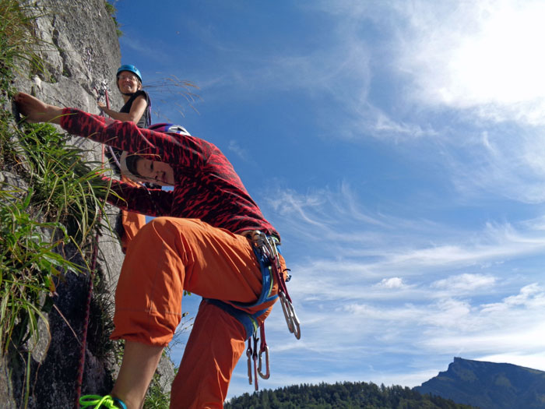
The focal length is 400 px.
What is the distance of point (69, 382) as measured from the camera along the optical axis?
7.25ft

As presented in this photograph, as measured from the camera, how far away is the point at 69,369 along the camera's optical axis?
87.9 inches

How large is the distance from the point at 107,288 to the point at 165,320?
5.17ft

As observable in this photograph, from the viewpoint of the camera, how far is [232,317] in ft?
7.81

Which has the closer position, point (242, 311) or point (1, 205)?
point (1, 205)

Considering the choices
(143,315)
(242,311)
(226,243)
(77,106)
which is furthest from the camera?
(77,106)

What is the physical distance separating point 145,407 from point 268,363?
1.45 metres

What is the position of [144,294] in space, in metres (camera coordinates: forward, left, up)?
(1.61, 0.51, -0.36)

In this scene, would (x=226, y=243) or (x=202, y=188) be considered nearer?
(x=226, y=243)

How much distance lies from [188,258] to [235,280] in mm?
309

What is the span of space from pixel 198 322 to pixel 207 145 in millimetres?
1078

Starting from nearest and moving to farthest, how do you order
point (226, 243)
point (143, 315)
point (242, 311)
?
point (143, 315) < point (226, 243) < point (242, 311)

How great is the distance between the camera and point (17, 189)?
208 centimetres

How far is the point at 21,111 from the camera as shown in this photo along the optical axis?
251cm

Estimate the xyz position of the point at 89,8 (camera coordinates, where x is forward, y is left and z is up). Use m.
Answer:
(4.75, 2.15, 2.30)

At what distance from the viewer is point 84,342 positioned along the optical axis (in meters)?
2.33

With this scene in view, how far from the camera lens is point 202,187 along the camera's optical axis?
2451 millimetres

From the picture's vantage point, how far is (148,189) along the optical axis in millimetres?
2949

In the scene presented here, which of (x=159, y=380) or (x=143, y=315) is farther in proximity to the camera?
(x=159, y=380)

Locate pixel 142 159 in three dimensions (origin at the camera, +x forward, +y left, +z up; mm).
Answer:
(2555, 820, 286)

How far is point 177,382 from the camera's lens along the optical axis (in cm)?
222

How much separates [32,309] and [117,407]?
2.10 feet

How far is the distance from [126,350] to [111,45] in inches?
190
